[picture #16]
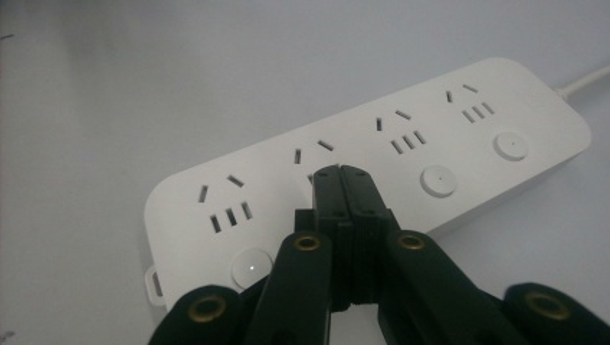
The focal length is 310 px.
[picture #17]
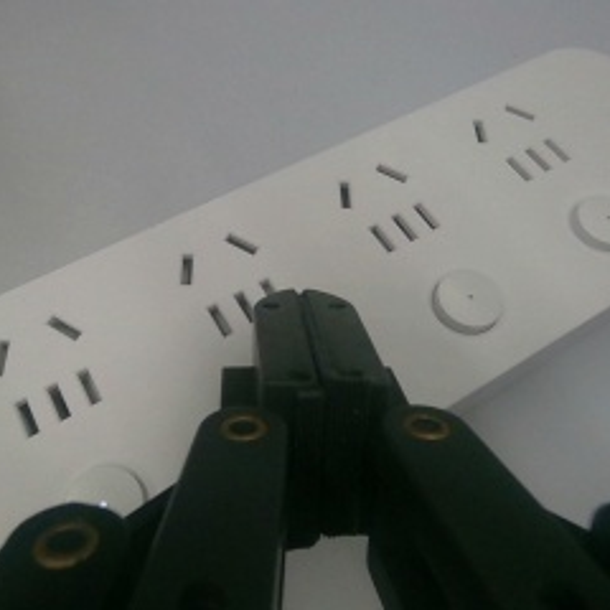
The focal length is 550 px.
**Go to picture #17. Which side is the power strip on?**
right

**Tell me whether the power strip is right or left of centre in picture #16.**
right

